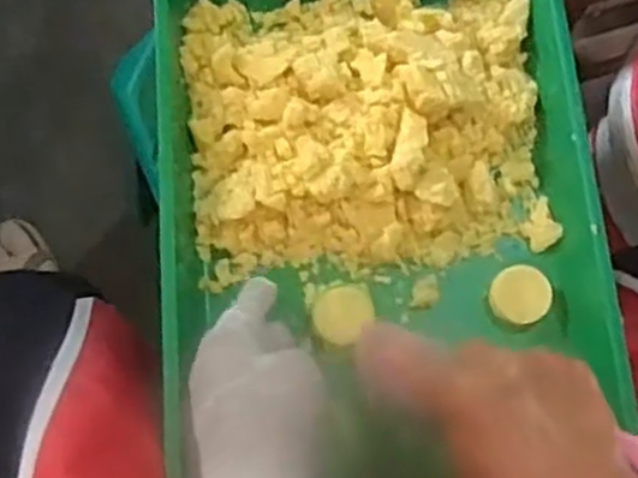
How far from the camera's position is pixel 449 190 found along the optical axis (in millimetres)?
549

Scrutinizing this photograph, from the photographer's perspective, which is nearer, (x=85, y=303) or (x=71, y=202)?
(x=85, y=303)

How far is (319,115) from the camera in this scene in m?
0.559

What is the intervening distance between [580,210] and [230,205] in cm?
22.1

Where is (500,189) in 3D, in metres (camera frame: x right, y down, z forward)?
(0.119, -0.033, 0.574)

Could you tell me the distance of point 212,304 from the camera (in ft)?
1.808

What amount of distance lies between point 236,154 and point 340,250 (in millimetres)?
93

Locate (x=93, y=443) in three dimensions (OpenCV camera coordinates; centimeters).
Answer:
(-12.2, 11.0, 46.4)

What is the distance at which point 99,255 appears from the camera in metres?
0.986

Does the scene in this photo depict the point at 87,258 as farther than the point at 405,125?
Yes

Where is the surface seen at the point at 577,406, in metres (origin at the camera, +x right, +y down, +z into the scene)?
(0.125, 0.081, 0.426)

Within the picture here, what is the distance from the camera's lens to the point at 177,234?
528mm

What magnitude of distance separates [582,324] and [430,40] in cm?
20.7

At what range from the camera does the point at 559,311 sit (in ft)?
1.835

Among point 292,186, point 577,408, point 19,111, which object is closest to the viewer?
point 577,408

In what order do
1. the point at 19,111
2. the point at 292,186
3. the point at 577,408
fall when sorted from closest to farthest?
the point at 577,408 < the point at 292,186 < the point at 19,111

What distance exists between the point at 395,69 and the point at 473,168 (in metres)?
0.084

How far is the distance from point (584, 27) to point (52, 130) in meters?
0.685

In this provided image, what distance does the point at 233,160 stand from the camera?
56.3cm

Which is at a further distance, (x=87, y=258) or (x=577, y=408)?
(x=87, y=258)

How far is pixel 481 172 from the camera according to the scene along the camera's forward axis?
570mm

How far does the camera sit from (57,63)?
1.003 meters

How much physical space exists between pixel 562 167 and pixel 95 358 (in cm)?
31.8
